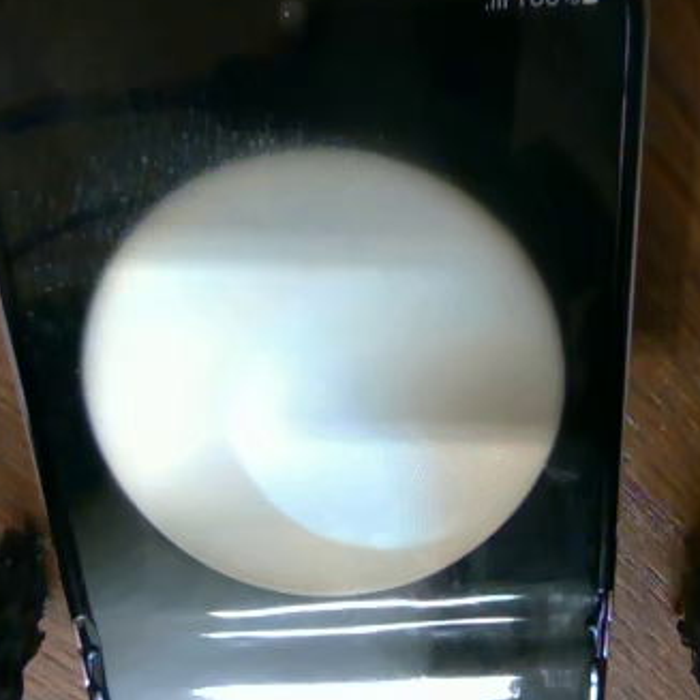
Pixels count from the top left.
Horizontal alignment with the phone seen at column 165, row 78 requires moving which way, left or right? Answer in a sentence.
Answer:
For the phone, it's left.
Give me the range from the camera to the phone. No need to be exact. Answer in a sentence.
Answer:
It's roughly 7cm from the lens.
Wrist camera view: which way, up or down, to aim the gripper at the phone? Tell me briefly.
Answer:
Should be up.
